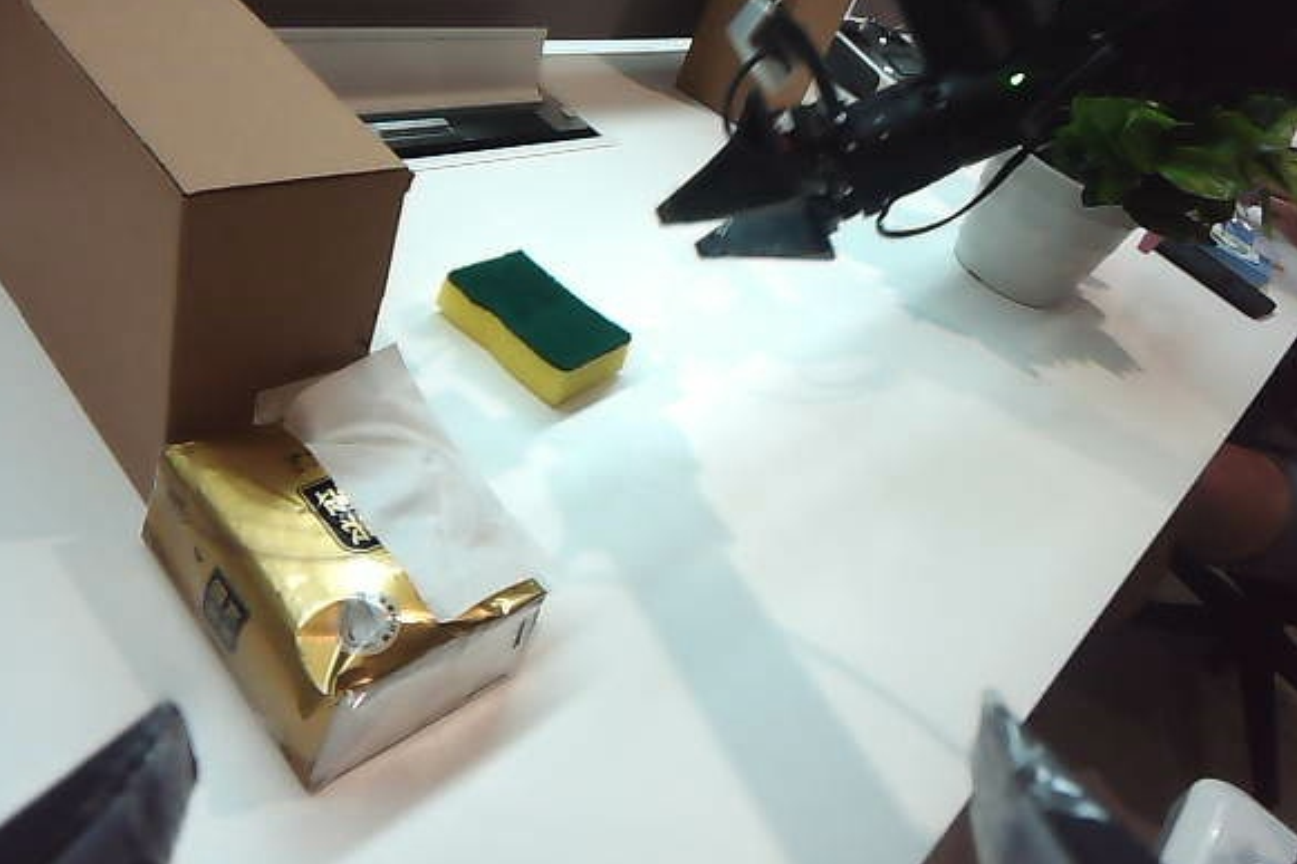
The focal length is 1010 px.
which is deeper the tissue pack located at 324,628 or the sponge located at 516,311 the sponge
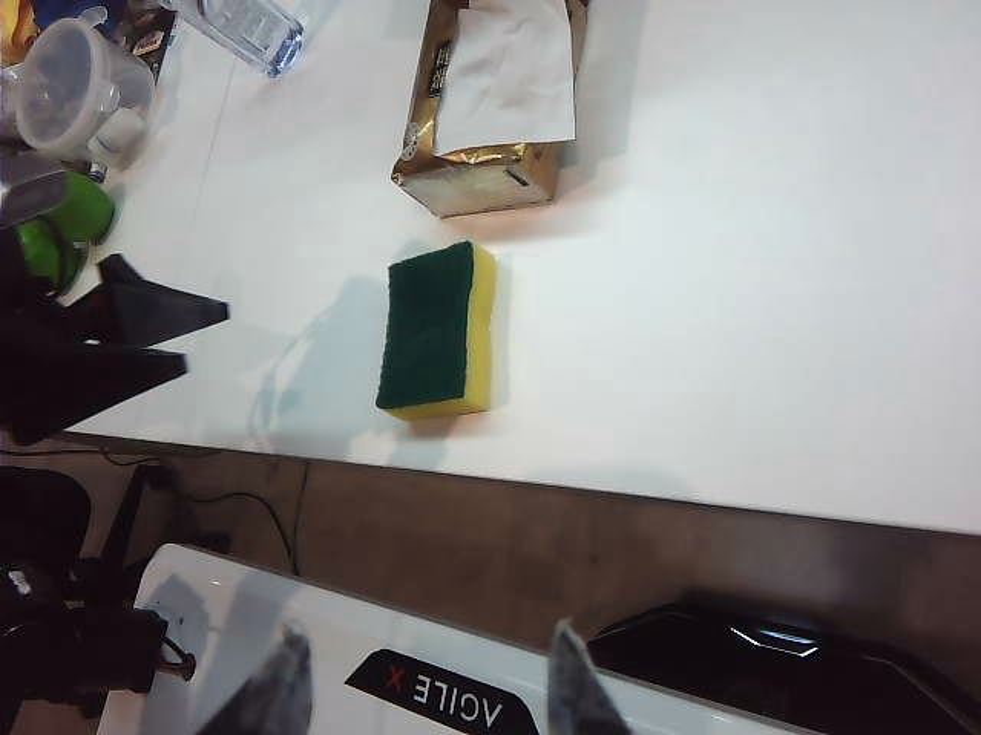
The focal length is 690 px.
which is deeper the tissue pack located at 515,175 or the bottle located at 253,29 the bottle
